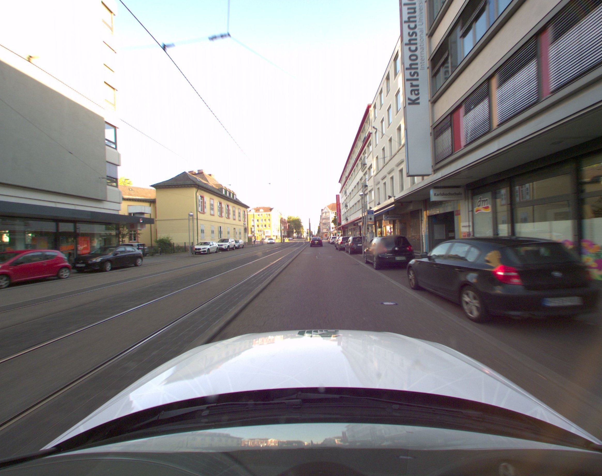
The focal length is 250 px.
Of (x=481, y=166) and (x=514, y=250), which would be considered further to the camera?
(x=481, y=166)

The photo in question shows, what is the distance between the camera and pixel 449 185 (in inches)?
412

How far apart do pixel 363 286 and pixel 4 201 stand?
1936 centimetres

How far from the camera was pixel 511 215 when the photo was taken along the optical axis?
314 inches

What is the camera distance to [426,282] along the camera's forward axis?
5.94 m

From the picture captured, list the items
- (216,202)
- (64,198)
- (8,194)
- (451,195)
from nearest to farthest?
(451,195) → (8,194) → (64,198) → (216,202)

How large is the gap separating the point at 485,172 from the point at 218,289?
9.51 m

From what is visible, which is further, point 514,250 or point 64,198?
point 64,198

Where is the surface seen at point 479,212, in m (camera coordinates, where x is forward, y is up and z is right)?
(9.72, 1.02, 7.23)

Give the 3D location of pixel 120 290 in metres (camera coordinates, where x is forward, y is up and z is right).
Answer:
(8.00, -1.58, -5.46)

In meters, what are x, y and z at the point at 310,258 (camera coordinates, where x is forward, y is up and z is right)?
(17.67, -1.42, 0.76)

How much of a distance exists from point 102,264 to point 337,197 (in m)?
56.9

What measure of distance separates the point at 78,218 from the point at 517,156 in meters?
22.4

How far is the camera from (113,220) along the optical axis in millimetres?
19180

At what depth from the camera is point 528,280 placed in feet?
11.6

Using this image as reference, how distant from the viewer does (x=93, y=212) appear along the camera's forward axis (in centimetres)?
1741

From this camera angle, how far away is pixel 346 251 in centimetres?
2312

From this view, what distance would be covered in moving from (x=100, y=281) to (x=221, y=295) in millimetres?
8177

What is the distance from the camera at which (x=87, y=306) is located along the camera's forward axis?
6116 mm

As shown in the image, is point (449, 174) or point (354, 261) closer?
point (449, 174)

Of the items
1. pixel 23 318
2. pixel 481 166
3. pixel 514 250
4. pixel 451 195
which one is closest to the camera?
pixel 514 250

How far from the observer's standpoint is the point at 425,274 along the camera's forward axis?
6001mm

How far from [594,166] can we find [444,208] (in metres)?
6.45
